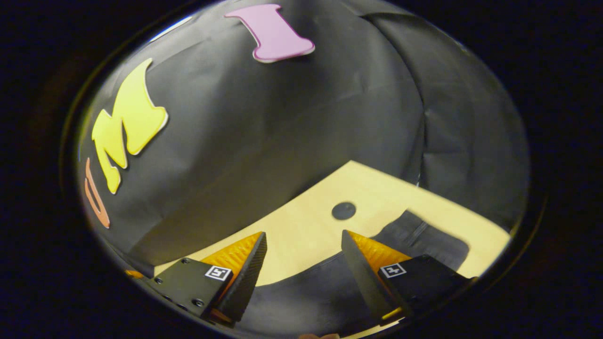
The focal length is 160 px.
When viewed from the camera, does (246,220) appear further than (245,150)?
Yes

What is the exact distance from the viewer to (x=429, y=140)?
48.8 cm

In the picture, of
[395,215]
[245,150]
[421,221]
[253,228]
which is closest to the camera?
[421,221]

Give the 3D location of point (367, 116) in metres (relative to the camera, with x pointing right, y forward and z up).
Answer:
(0.206, 0.416, 0.205)

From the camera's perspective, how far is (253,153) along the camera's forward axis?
31.1 centimetres

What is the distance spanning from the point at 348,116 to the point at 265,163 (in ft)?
0.915

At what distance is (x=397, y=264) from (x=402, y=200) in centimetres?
23.6

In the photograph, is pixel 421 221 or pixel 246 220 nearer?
pixel 421 221

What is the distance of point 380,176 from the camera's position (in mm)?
347

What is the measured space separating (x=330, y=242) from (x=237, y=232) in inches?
10.80

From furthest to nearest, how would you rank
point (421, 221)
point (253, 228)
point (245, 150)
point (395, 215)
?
point (253, 228), point (245, 150), point (395, 215), point (421, 221)

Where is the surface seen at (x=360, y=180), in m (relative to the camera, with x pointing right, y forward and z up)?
(0.151, 0.369, -0.020)

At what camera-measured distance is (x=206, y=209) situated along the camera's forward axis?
0.304 meters

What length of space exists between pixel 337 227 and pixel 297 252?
0.314 feet

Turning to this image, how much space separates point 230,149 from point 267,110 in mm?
120

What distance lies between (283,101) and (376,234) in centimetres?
35.1

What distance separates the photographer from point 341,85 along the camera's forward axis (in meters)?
0.345

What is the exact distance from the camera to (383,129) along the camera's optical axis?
438 millimetres

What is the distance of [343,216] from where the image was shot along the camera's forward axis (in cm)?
29.2

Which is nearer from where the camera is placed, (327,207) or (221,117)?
(221,117)

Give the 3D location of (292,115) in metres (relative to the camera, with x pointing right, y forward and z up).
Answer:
(-0.022, 0.321, 0.148)

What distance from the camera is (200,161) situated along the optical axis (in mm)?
255

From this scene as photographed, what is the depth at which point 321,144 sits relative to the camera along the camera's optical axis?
393mm
